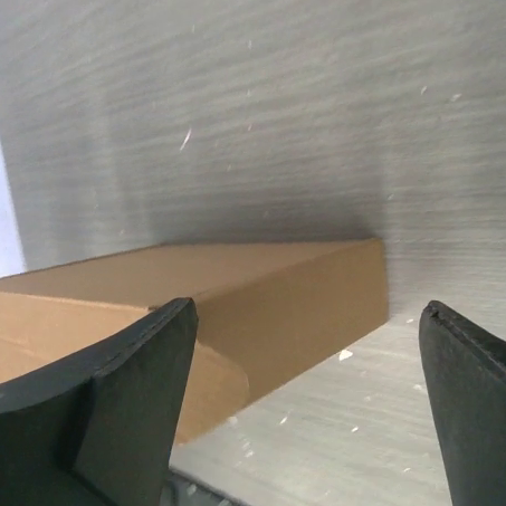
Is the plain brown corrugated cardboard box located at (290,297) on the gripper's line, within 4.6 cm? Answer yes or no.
no
